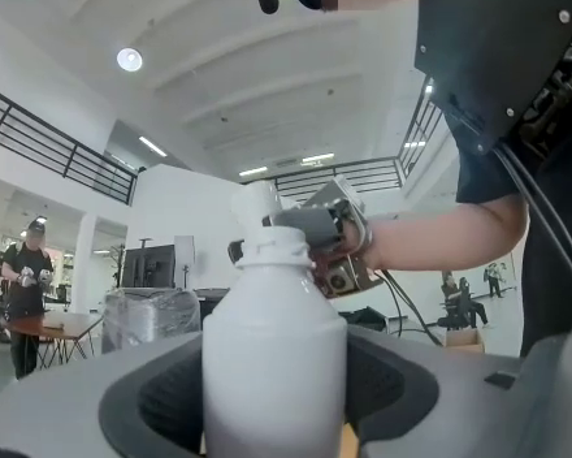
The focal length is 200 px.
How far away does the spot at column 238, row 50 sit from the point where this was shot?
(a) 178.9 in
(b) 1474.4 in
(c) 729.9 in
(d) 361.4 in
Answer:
a
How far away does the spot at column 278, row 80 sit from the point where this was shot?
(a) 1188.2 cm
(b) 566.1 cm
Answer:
b
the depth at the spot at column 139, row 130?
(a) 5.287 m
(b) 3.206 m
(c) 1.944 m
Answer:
a
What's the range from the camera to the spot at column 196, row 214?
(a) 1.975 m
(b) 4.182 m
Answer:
b
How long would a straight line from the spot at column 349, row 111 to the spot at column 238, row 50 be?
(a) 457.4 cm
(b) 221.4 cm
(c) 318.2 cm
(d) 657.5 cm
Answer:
a
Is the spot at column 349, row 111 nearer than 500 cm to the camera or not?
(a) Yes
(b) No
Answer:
b
